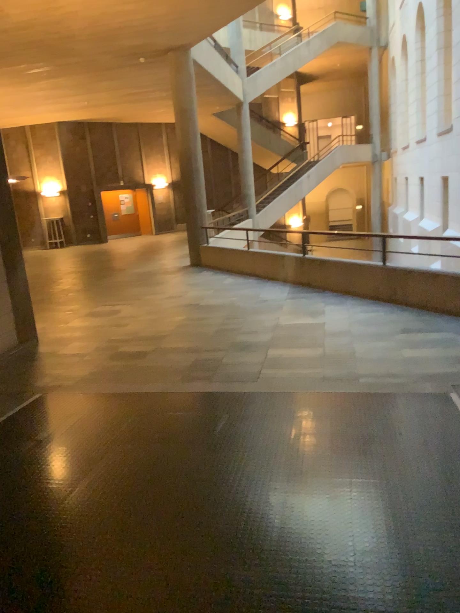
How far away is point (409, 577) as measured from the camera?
2053mm

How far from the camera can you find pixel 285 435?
3443 millimetres

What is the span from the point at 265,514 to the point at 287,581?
0.48 metres

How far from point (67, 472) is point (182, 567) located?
1227 millimetres

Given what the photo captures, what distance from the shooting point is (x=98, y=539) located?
2.45m

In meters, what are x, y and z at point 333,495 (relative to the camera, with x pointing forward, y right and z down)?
(2.67, 0.55, 1.04)

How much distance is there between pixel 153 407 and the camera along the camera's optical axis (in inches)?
163

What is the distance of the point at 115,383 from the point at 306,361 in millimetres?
1867

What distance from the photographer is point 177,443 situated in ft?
11.3

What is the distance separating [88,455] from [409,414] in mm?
2275

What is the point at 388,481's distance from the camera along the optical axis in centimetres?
279

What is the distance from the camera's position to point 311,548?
226cm

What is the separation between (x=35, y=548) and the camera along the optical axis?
2424mm

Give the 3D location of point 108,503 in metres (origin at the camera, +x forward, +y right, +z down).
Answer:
(2.75, -0.66, 1.11)

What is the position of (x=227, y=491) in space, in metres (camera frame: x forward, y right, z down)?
(2.79, -0.01, 1.06)

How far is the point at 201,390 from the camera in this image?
4.52 meters
